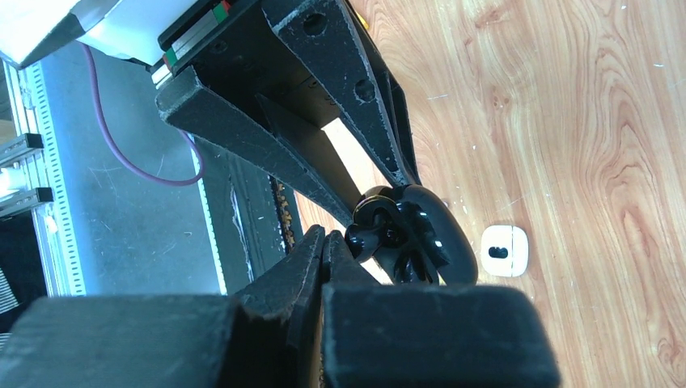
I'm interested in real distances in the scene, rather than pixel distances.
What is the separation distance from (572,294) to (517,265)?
66 mm

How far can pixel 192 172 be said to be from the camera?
544 millimetres

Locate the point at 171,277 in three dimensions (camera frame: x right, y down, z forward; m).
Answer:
(-0.279, 0.142, 0.573)

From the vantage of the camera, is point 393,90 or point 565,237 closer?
point 393,90

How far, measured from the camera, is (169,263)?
0.57m

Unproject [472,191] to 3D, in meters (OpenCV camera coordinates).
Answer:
(0.149, -0.001, 0.390)

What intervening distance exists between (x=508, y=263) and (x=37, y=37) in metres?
0.39

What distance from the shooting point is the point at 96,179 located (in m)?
0.64

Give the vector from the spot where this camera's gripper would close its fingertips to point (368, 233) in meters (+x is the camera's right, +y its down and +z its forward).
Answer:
(0.018, -0.001, -0.010)

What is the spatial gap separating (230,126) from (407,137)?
8.8cm

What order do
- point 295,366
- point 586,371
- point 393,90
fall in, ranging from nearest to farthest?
point 295,366
point 393,90
point 586,371

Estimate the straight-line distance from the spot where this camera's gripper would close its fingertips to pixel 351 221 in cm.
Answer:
1.8

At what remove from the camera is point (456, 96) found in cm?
39.1

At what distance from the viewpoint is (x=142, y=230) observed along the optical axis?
594mm

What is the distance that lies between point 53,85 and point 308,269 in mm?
831

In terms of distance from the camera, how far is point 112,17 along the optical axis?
10.6 centimetres

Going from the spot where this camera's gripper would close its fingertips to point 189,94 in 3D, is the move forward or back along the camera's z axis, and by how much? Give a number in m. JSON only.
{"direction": "back", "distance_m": 0.037}

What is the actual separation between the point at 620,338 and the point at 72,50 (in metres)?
0.94

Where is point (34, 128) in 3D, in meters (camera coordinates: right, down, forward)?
(-0.626, -0.131, 0.704)

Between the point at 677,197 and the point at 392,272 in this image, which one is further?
the point at 677,197

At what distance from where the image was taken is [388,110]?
0.16 m

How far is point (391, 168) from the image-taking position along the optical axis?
148 mm

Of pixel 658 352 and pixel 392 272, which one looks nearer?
pixel 392 272

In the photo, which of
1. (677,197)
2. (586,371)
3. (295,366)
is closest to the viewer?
(295,366)

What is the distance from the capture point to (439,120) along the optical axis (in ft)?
1.31

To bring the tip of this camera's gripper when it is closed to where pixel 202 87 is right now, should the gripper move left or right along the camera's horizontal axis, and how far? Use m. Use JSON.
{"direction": "left", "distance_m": 0.038}

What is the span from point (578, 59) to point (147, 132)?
0.61m
